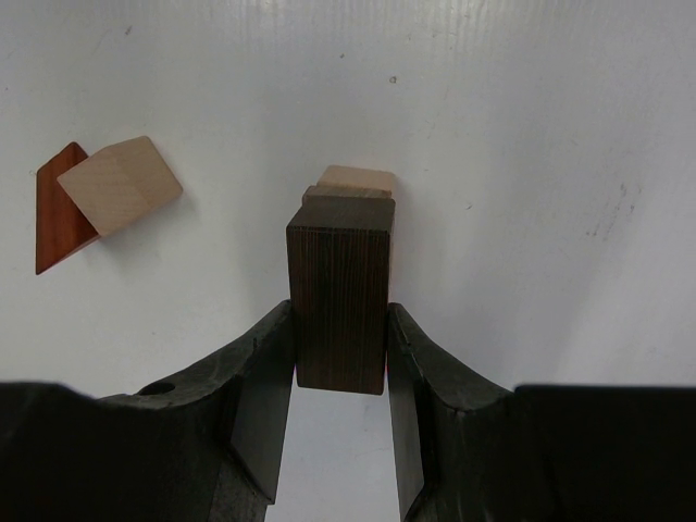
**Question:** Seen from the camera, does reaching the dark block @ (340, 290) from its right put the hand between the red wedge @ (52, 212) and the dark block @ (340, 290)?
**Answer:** no

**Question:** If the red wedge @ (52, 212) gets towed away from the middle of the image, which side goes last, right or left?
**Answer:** right

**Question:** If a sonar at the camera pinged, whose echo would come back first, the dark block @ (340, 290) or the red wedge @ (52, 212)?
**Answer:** the dark block

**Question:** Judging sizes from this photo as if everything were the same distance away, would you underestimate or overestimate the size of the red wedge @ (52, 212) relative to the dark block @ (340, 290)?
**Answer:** underestimate

